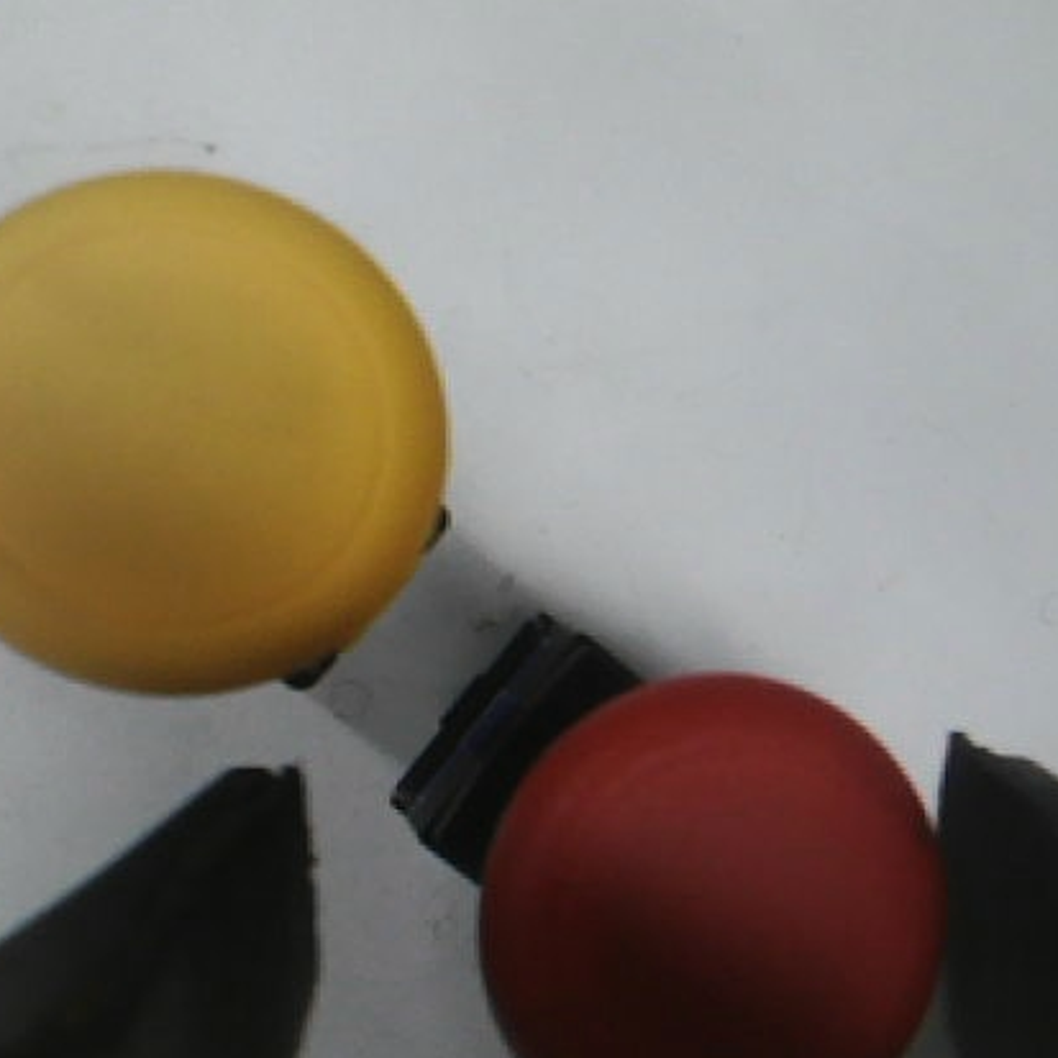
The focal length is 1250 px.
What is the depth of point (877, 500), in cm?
18.4
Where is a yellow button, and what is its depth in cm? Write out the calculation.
Pixel: (172, 452)
Edges: (169, 172), (169, 690)
Apparent size = 690 − 172 = 518 px
Actual size ≈ 3.7 cm
Depth = focal length × actual size / apparent size = 1250 × 3.7 / 518 = 8.9 cm
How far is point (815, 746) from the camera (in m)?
0.101
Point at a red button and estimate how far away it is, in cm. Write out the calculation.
Pixel: (713, 933)
Edges: (482, 919), (941, 919)
Apparent size = 941 − 482 = 459 px
Actual size ≈ 3.7 cm
Depth = focal length × actual size / apparent size = 1250 × 3.7 / 459 = 10.1 cm
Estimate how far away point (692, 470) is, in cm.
17.7
